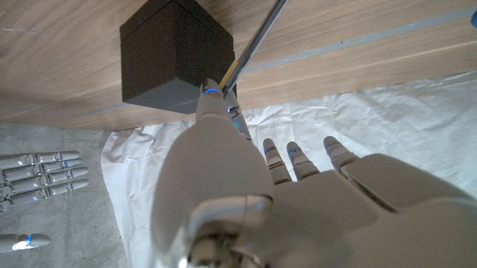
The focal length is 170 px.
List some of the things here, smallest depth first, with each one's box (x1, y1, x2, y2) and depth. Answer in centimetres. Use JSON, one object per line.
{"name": "black box", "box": [120, 0, 235, 114], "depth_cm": 13.6}
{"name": "white sheet", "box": [101, 71, 477, 267], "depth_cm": 38.3}

